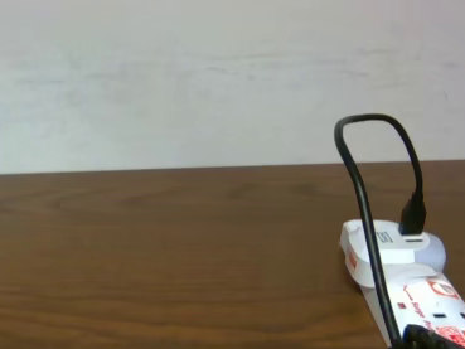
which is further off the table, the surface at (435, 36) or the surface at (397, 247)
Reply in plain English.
It's the surface at (435, 36).
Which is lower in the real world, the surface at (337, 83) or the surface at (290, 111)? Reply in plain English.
It's the surface at (290, 111).
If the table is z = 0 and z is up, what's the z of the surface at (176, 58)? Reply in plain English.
It's 15.8 cm up.
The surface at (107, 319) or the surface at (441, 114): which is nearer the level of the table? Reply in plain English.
The surface at (107, 319) is lower.
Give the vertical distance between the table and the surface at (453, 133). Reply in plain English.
It's 3.7 cm up.
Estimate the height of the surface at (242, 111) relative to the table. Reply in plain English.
It's 8.1 cm up.
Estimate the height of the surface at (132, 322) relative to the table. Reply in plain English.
It's 0.0 cm up.
